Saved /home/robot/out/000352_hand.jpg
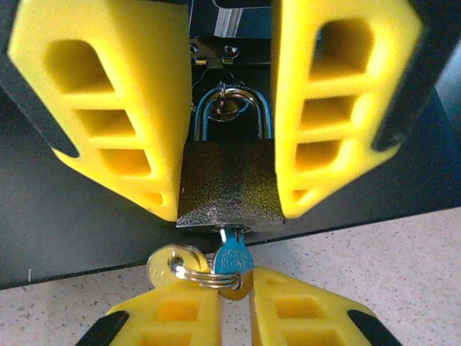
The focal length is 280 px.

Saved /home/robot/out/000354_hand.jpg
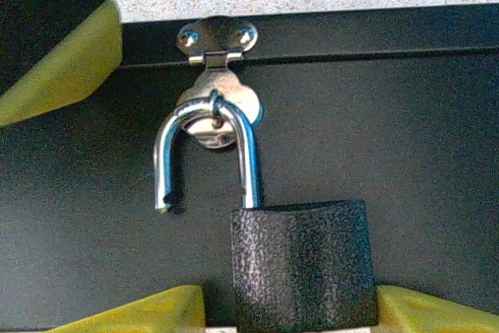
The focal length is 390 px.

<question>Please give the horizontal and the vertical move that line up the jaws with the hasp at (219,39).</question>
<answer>left by 1.9 cm and up by 5.5 cm</answer>
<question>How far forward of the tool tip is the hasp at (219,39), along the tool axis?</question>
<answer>4.5 cm</answer>
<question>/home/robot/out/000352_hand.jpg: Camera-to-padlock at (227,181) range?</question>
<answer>8.2 cm</answer>
